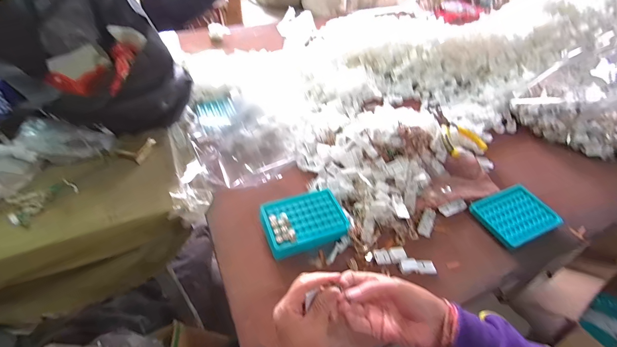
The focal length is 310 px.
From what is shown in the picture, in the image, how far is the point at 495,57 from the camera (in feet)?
3.050

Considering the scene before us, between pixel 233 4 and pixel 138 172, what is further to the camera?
pixel 233 4

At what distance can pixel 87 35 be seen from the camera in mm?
792

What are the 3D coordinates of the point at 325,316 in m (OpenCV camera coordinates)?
(0.019, 0.154, 0.331)

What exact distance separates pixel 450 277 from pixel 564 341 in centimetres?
95.6

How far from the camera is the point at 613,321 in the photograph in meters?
1.127

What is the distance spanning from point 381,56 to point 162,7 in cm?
169.0

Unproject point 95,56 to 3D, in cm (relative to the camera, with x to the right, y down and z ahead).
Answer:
(-55.4, -30.5, 80.2)

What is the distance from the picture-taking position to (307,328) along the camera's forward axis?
32.4 centimetres

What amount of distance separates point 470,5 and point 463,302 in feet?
5.124

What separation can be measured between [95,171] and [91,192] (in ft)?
0.150

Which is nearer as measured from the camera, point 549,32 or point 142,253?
point 142,253

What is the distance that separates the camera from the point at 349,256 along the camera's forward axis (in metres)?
0.507

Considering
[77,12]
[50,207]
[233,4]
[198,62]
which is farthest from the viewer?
[233,4]

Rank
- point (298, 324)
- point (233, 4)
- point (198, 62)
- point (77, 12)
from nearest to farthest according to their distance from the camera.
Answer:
point (298, 324)
point (77, 12)
point (198, 62)
point (233, 4)

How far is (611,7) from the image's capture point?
114.8 cm

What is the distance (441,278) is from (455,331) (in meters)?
0.169

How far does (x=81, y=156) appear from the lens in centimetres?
56.6

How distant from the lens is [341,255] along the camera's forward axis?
0.509m

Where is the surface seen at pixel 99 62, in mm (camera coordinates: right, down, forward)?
(-545, -291, 804)

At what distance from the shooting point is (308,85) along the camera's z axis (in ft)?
2.671

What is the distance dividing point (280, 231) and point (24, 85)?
18.73 inches

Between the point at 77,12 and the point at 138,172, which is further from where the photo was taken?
the point at 77,12
